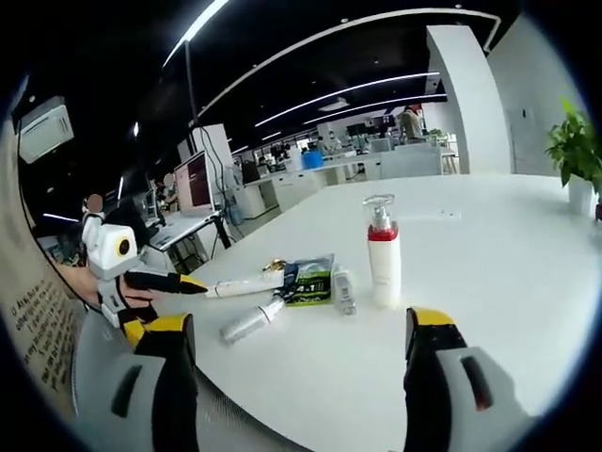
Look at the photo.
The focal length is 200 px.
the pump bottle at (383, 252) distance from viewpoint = 228 mm
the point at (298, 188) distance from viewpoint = 2975 mm
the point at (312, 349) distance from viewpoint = 231 mm
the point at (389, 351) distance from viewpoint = 190 mm
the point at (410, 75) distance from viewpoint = 3023 mm
